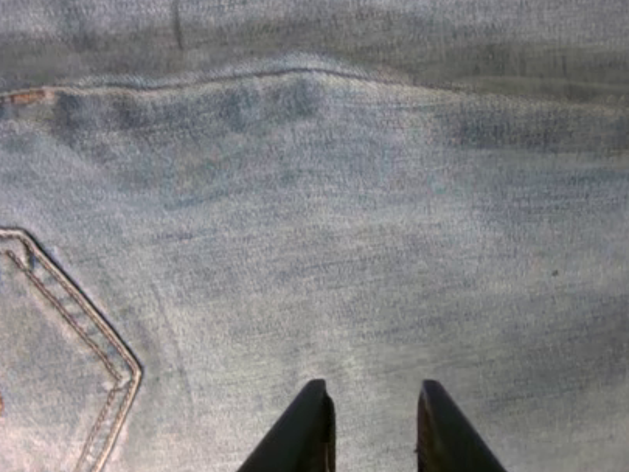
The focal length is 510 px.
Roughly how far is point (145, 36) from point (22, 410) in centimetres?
16.3

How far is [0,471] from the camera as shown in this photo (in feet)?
0.789

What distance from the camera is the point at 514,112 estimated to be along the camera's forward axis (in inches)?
6.29

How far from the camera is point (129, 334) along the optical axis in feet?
0.674

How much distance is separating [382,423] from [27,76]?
183 mm

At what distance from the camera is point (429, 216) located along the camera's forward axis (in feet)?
0.580

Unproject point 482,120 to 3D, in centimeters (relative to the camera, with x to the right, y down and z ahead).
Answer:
(5.6, -3.8, 16.2)

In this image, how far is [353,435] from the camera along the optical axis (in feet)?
0.724

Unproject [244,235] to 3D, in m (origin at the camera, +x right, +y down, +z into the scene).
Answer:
(-0.024, 0.000, 0.185)

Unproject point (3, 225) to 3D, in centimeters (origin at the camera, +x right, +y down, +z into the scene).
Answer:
(-10.7, -0.4, 18.9)

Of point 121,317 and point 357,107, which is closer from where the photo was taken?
point 357,107

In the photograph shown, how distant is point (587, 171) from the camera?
0.166m

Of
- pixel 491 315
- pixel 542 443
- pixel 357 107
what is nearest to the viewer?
pixel 357 107

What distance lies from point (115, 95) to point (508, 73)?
4.95 inches

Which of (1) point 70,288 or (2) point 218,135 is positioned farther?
(1) point 70,288

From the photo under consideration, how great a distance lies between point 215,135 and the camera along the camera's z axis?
17.1 cm

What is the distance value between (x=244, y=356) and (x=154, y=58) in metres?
0.114

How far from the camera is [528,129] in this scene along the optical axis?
16.2cm

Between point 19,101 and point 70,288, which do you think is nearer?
point 19,101

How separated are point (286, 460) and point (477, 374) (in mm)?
158

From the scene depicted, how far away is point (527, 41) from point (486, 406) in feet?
0.484

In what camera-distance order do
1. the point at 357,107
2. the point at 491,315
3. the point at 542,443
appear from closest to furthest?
the point at 357,107 < the point at 491,315 < the point at 542,443

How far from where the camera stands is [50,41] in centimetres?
16.3
